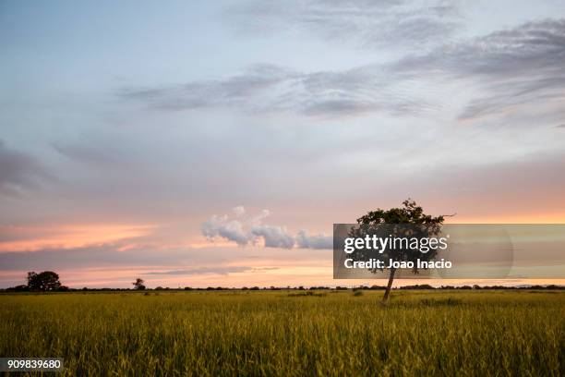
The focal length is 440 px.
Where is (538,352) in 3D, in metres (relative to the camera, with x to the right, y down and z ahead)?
(4.59, 2.94, 7.93)

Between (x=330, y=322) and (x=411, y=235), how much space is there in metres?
18.6

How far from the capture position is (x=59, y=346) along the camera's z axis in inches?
358

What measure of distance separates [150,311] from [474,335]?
1456 cm

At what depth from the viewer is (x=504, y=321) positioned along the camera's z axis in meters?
13.5

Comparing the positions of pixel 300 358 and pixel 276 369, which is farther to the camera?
pixel 300 358

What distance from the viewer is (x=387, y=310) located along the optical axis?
19031mm

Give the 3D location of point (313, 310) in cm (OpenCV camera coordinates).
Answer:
(124, 491, 1775)

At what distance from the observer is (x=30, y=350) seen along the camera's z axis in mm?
9398

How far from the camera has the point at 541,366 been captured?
22.9 ft

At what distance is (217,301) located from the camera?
3150cm

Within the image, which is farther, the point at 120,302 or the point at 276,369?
the point at 120,302

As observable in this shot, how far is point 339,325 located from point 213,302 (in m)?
20.8

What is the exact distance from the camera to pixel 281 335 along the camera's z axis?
935cm

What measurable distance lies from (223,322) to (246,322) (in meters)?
1.27

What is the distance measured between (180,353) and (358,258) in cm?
2329

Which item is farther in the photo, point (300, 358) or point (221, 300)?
point (221, 300)

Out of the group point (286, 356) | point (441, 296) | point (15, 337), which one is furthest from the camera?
point (441, 296)

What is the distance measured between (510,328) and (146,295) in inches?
1900

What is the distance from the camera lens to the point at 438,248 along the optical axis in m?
29.8

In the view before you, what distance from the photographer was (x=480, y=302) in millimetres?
29969

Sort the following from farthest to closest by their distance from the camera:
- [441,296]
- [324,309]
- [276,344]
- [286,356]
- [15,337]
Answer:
[441,296] → [324,309] → [15,337] → [276,344] → [286,356]

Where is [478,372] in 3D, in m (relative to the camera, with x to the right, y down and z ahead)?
(2.89, 2.72, 6.52)
